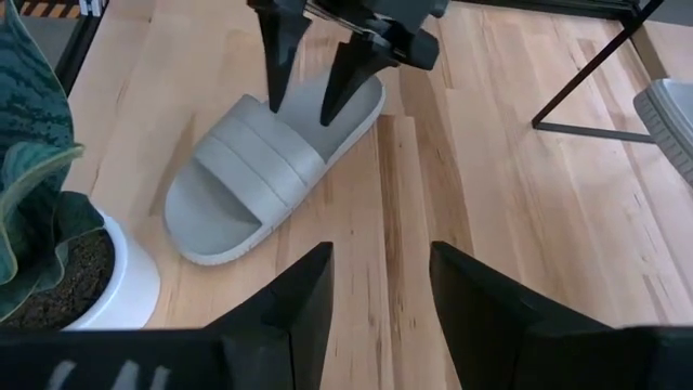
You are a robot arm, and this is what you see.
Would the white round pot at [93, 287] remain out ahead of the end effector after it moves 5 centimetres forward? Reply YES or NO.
YES.
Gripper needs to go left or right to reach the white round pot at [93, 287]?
Left.
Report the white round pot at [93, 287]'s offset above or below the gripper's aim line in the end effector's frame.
Down by 7.1 centimetres.
